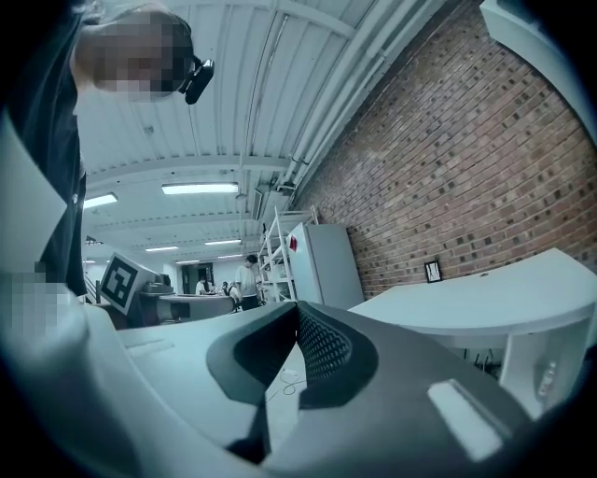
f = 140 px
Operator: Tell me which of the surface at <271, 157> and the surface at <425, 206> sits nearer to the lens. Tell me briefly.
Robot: The surface at <425, 206>, by the look of it.
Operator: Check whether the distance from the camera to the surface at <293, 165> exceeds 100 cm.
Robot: Yep.
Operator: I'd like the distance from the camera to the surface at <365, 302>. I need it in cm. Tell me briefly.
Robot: Looks like 89.6 cm.
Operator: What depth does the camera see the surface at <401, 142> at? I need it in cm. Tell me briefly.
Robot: 86.5 cm, roughly.
